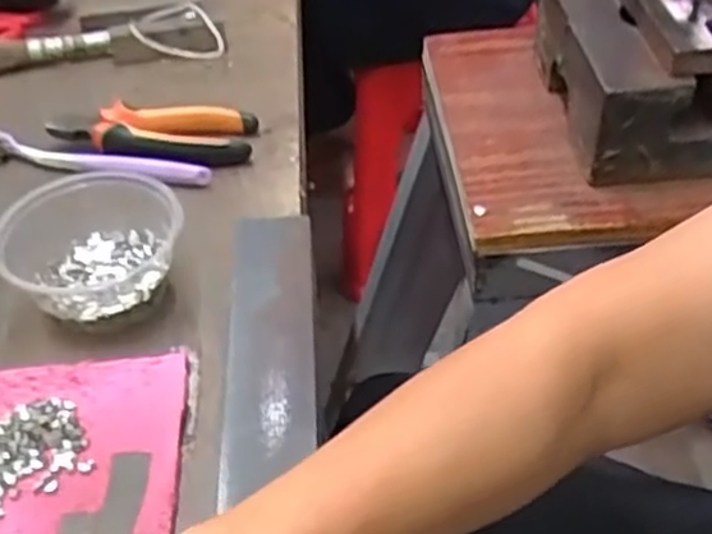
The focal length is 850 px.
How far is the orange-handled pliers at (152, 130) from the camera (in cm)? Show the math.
Edge pixels: (44, 128), (251, 145)
Real span across the line of sight ≈ 15.3 cm
Span in the image = √((251 − 44)² + (145 − 128)²) = 208 px
Distance = focal length × real span ÷ span in the image = 850 × 15.3 ÷ 208 = 62.5 cm
